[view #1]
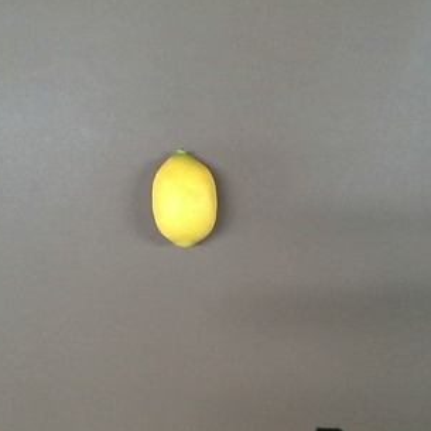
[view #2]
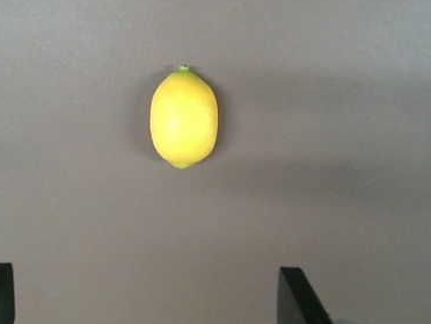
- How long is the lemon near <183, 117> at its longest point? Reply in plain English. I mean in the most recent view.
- I make the lemon near <183, 117> about 9.5 centimeters.
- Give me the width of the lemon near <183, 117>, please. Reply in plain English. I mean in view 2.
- roughly 6.1 centimeters
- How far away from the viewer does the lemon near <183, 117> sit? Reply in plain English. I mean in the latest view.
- I'd estimate 39.0 centimeters.
